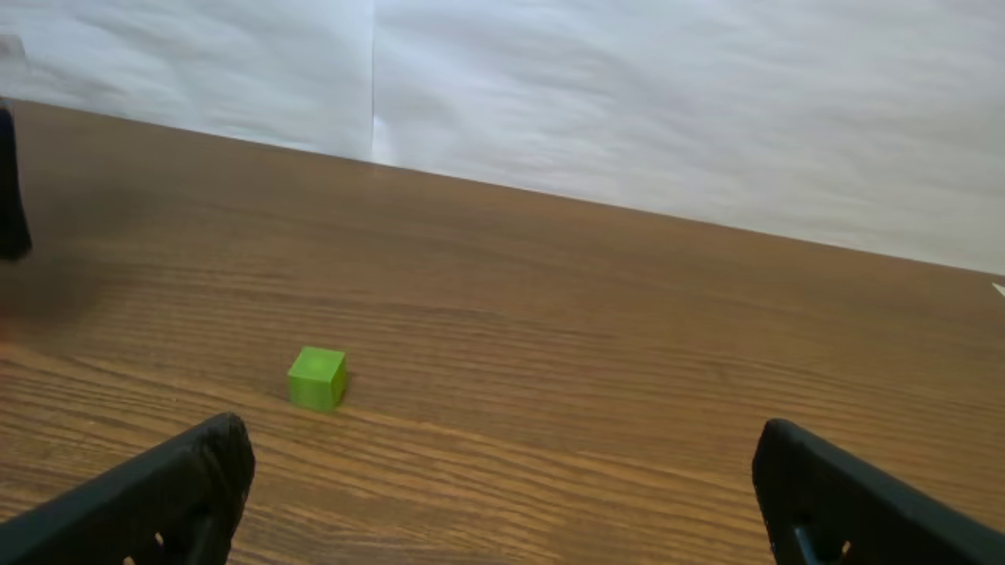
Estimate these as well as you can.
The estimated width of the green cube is 31 mm.
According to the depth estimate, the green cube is 312 mm from the camera.
